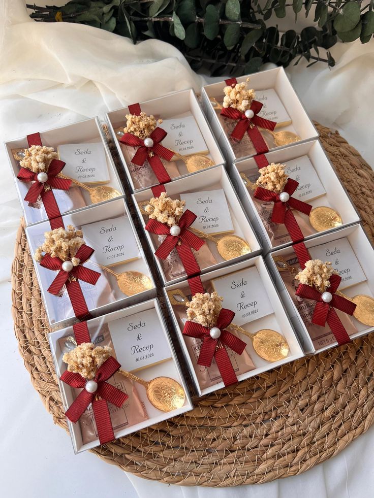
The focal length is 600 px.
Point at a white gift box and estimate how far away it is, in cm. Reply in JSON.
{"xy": [120, 354], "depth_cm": 48.8}
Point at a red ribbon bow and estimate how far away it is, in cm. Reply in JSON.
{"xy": [92, 399], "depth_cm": 45.8}
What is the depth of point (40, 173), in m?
0.514
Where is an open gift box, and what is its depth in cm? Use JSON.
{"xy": [133, 358], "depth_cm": 48.7}
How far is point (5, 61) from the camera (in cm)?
57.6
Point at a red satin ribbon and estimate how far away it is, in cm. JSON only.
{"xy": [217, 344], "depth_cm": 47.4}
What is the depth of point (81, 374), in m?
0.452
